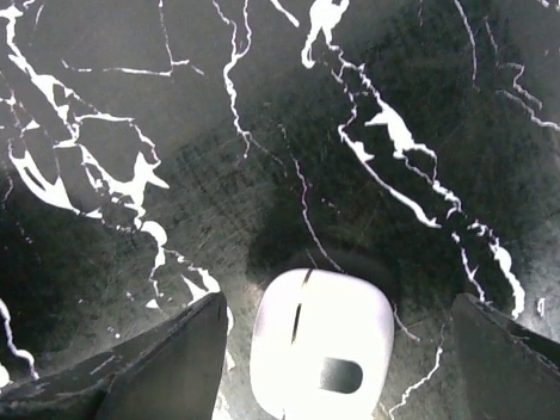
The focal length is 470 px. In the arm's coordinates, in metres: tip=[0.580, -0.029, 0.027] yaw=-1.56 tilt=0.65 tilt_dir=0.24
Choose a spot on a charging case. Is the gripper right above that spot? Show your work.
Charging case: pixel (317, 353)
Spot straight below the gripper: (335, 302)
Gap right in the image ~ -0.003 m
Gap up in the image ~ -0.012 m
Image right, in the arm's axes = (cos(yaw), sin(yaw)) = (cos(-1.56), sin(-1.56)) = (0.011, -1.000)
Image up, in the arm's axes = (-sin(yaw), cos(yaw)) = (1.000, 0.011)
Move = gap right * image right + gap up * image up = -0.003 * (0.011, -1.000) + (-0.012) * (1.000, 0.011) = (-0.012, 0.003) m
New position = tip + move = (0.580, -0.029) + (-0.012, 0.003) = (0.568, -0.026) m
Distance to move = sqrt((-0.012)**2 + 0.003**2) = 0.012 m
Lined up (within 0.02 m)? 0.012 < 0.02, so yes
